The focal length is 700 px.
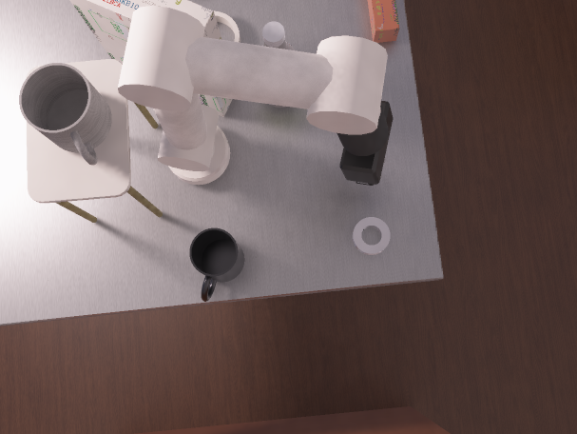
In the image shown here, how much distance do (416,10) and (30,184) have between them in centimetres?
135.7

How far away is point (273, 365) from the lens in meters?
1.81

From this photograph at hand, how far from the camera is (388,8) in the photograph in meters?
1.15

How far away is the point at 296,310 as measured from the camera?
72.08 inches

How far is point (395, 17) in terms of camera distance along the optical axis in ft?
3.78

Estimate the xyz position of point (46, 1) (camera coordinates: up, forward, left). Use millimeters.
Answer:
(377, 1229, 425)

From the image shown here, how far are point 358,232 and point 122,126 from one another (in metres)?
0.41

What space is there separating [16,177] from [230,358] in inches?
32.70

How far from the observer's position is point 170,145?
1.03 m

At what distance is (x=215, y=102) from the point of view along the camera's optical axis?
43.83 inches

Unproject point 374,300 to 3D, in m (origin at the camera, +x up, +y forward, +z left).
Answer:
(-0.216, 1.829, -0.222)

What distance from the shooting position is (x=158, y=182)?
3.827 ft

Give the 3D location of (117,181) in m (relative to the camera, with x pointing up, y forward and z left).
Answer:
(0.047, 0.916, 0.224)

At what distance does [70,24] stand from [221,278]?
1.741 ft

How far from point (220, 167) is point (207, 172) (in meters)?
0.02

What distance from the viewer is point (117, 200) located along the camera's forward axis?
1164 mm

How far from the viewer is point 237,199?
1.16 metres
